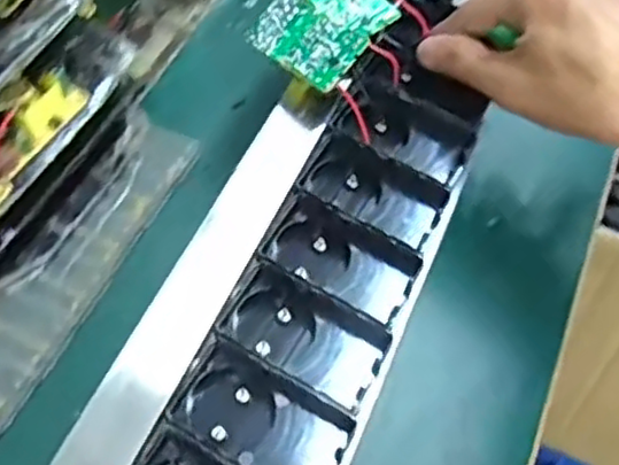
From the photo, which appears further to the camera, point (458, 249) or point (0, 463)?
point (458, 249)

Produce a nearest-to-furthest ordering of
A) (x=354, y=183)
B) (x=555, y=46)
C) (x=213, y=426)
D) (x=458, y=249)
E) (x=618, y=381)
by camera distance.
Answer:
(x=213, y=426)
(x=555, y=46)
(x=354, y=183)
(x=458, y=249)
(x=618, y=381)

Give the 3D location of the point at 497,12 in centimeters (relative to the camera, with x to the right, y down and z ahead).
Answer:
(9.7, -11.4, 39.7)

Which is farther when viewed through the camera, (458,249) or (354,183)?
(458,249)

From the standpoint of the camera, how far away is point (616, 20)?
1.211 feet

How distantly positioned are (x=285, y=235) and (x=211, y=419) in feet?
0.33

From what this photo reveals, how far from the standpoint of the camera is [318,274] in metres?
0.38

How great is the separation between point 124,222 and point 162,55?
0.14 meters

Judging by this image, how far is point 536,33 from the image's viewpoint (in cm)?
37.6

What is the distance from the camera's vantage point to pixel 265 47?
0.41 m

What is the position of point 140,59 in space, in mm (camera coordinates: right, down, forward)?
(-112, -115, 503)

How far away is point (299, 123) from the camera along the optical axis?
429 millimetres

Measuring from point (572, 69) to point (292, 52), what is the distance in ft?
0.47

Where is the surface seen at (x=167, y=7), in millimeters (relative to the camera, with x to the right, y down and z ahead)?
(-102, -161, 540)

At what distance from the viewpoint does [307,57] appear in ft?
1.34

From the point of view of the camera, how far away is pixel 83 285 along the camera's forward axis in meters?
0.41

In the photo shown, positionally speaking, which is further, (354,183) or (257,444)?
(354,183)

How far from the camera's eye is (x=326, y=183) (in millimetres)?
406

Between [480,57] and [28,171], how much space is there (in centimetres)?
23.5

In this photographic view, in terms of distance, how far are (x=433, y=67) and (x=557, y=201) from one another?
126 mm

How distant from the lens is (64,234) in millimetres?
419

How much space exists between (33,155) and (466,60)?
0.23 metres

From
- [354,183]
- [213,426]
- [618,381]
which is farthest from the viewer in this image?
[618,381]
